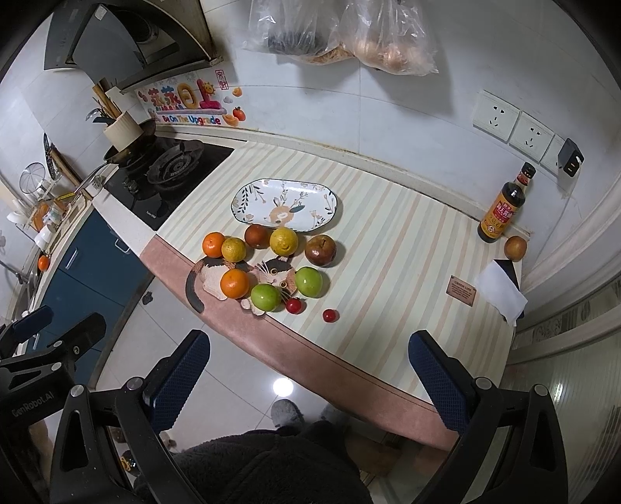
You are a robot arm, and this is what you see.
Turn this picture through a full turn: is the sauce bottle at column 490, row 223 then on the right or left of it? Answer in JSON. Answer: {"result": "right"}
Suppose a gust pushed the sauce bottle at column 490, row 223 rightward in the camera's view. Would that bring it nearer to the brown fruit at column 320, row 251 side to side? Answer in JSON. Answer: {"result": "no"}
